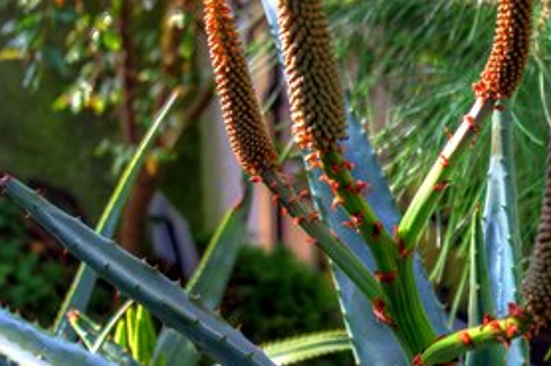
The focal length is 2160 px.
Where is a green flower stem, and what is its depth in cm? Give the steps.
Pixel: (440, 173)
Endpoints: (401, 246), (486, 97)
Apparent size = √((486 - 401)² + (246 - 97)²) = 172 px
Physical size ≈ 13.2 cm
Depth = focal length × physical size / apparent size = 2160 × 13.2 / 172 = 165.8 cm
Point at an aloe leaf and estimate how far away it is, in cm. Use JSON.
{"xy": [205, 289], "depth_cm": 243.6}
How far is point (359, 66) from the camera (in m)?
2.66
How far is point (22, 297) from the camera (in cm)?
348.0
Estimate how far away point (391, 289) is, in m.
1.70
